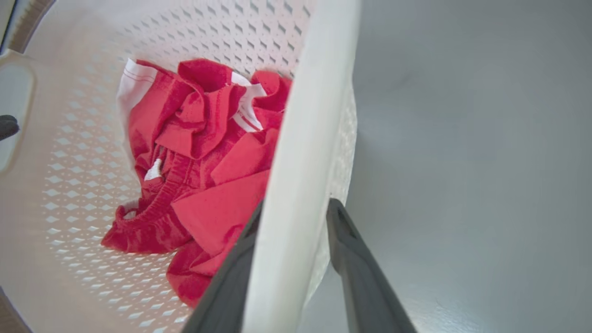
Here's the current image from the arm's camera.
Give me the direct distance from the point at 388,105 to the point at 516,282. Give it in centimeters.
roughly 16.9 cm

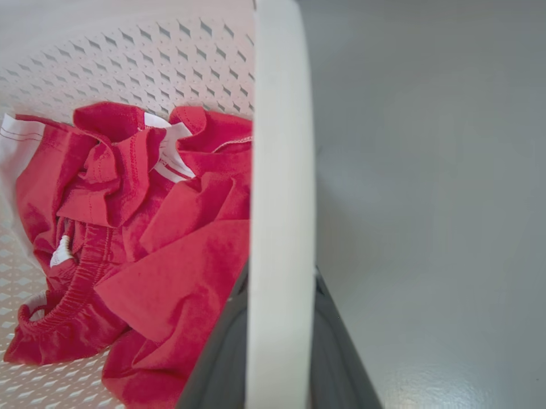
Give me the direct distance from the point at 223,258 to the point at 12,147. Give it in centimeters.
roughly 22.3 cm

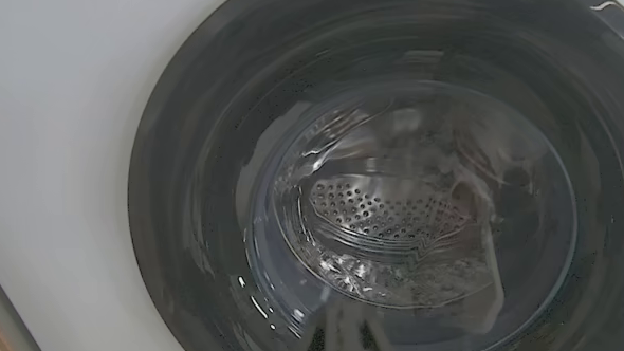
Give me the direct distance from the point at 566,311 to the point at 102,84. Give it in centimeters.
roughly 51.9 cm

